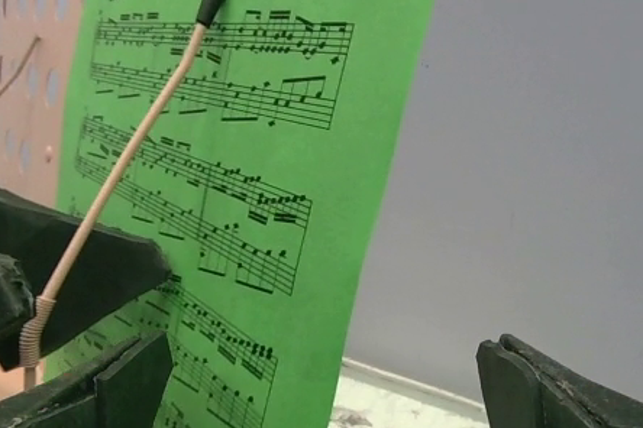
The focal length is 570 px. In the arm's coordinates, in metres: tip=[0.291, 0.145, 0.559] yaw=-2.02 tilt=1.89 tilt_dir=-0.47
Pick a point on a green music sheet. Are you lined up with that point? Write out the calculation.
Green music sheet: at (257, 181)
Spot straight below the gripper: (323, 347)
Offset right in the image ≈ -0.013 m
Offset up in the image ≈ 0.020 m
Image right, in the arm's axes = (cos(yaw), sin(yaw)) = (cos(-2.02), sin(-2.02)) = (-0.434, -0.901)
Image up, in the arm's axes = (-sin(yaw), cos(yaw)) = (0.901, -0.434)
Move = offset right × image right + offset up × image up = -0.013 × (-0.434, -0.901) + 0.020 × (0.901, -0.434) = (0.024, 0.003) m
Goal = tip + move = (0.291, 0.145) + (0.024, 0.003) = (0.315, 0.148) m
Length of the move = √(0.024² + 0.003²) = 0.024 m
Lined up (within 0.02 m)? 0.024 ≥ 0.02, so no
